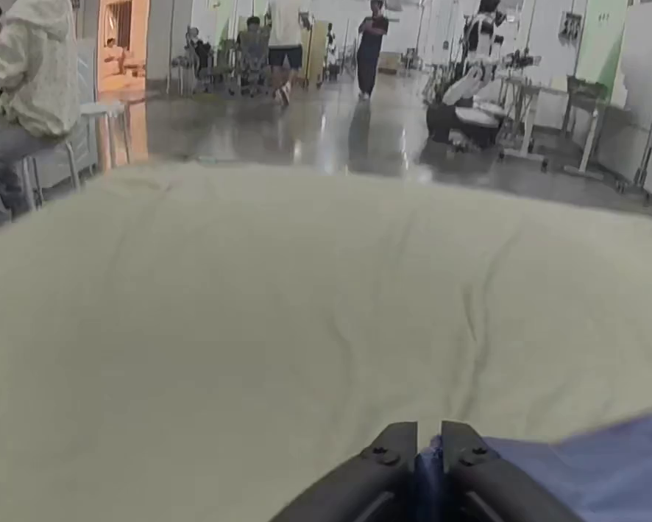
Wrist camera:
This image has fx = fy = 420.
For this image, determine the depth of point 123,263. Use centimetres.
62.0
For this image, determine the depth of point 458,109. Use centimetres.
373.2
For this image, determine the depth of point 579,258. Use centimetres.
69.8
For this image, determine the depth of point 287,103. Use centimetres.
566.1
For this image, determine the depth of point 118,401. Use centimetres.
37.7
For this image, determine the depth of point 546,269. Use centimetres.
64.6
